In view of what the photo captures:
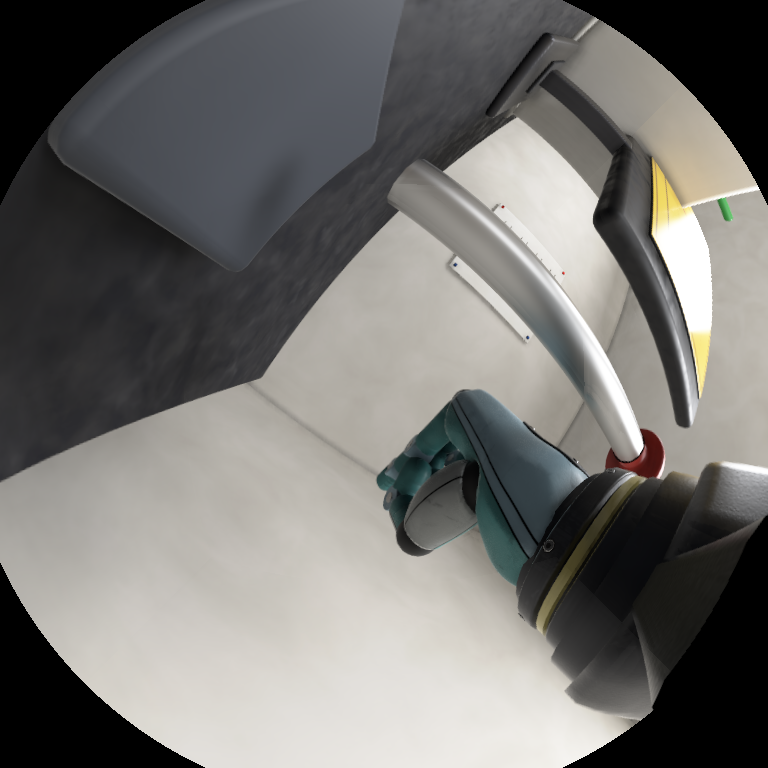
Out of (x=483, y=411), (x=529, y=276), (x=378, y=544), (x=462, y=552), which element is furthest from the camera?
(x=462, y=552)

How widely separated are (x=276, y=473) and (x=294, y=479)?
81 mm

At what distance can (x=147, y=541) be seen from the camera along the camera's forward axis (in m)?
0.265

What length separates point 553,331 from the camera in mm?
71

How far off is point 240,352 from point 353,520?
2.731 ft

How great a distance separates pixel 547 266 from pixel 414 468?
2.032 m

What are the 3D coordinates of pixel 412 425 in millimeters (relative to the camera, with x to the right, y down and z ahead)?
(172, 250, 1519)

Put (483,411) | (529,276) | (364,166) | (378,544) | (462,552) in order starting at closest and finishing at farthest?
(529,276), (483,411), (364,166), (378,544), (462,552)

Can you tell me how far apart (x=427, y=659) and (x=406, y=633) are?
10.4cm

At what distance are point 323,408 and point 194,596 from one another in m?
1.210

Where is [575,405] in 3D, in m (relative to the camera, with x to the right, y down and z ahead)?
(1.588, 0.178, 1.699)

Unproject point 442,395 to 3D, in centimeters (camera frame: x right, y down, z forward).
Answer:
(35.5, 7.0, 152.1)

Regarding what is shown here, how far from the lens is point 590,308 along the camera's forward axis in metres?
1.620

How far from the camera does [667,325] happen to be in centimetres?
22.4

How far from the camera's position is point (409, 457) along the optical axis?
0.525 feet

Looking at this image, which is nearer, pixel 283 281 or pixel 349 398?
pixel 283 281

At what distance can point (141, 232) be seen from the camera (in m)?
0.066

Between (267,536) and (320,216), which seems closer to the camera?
(320,216)

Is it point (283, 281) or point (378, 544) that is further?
point (378, 544)

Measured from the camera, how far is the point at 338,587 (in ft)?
1.716

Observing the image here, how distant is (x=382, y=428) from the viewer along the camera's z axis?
4.910 feet

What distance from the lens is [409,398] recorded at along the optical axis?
149.5 centimetres

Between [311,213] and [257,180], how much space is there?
0.174m
